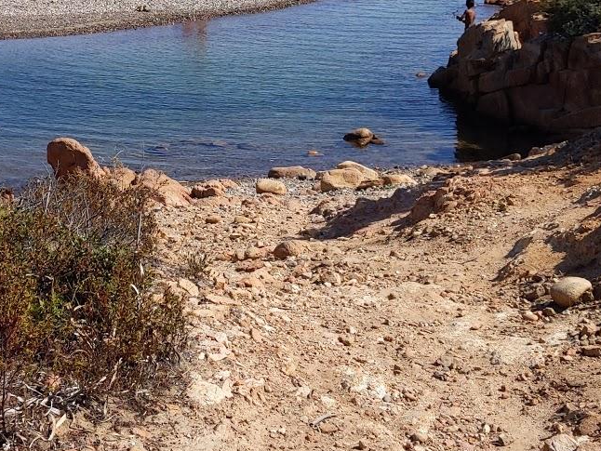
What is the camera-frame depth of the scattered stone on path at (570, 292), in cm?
727.0
